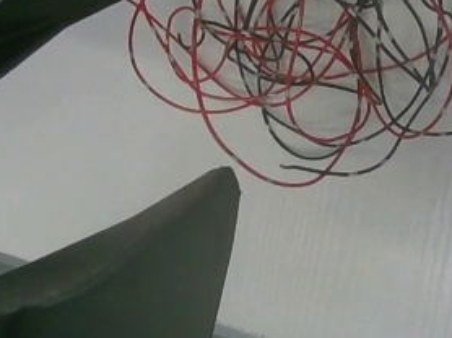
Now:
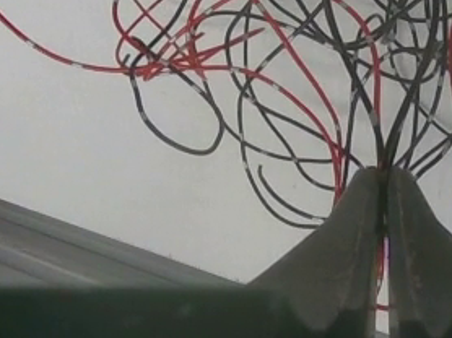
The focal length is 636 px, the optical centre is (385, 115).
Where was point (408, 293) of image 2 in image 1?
on the gripper
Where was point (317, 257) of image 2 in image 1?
on the gripper
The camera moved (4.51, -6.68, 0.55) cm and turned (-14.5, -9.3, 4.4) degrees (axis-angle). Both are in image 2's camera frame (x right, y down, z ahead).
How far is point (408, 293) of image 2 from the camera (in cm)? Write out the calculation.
Match in image 1: it moves with the camera, so can't triangulate
Estimated depth ≈ 7.9 cm
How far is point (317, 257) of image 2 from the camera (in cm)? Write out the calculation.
Match in image 1: it moves with the camera, so can't triangulate
Estimated depth ≈ 9.2 cm
